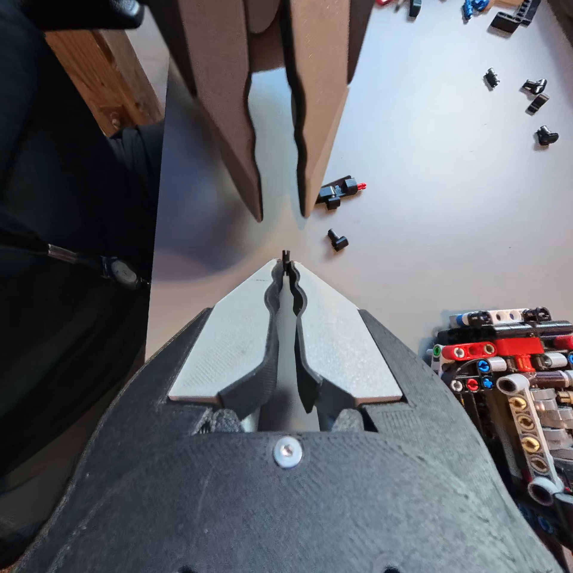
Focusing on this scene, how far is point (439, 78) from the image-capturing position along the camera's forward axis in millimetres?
213

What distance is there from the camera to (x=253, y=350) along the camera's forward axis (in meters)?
0.078

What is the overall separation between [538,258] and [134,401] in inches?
9.58

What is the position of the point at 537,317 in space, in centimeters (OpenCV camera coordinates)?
(13.3, 1.7, 12.7)

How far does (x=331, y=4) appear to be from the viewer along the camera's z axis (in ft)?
0.320

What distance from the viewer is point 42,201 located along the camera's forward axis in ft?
0.505

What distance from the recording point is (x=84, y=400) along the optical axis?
21.1 centimetres

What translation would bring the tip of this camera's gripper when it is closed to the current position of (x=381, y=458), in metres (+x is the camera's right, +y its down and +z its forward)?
(0.020, 0.049, -0.104)

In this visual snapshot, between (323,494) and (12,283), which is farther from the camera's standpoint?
(12,283)

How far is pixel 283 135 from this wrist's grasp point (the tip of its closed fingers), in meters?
0.114

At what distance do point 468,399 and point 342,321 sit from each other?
9.1 centimetres

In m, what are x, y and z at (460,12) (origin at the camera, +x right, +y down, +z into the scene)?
(0.172, -0.271, 0.238)

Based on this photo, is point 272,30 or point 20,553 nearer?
point 272,30

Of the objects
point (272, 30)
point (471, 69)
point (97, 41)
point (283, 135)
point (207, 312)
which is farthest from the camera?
point (97, 41)

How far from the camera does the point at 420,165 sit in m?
0.187

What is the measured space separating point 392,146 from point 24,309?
0.279 m

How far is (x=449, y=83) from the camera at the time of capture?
0.211 m

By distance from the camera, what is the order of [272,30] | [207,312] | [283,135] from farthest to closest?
[283,135] > [272,30] > [207,312]

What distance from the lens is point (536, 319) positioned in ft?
0.420

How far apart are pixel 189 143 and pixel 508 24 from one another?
0.318 m

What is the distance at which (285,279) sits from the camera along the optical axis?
0.525 feet

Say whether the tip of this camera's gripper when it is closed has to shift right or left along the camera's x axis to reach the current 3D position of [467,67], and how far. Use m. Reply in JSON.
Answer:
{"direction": "right", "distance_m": 0.164}

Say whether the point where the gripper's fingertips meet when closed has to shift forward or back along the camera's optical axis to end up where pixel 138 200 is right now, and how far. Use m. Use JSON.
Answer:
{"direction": "forward", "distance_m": 0.093}

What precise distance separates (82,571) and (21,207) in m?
0.189

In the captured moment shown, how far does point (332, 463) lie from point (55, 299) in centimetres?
20.0

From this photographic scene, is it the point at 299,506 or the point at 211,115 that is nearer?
the point at 299,506

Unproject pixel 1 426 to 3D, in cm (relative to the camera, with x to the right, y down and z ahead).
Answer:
(-18.6, 9.1, 15.7)
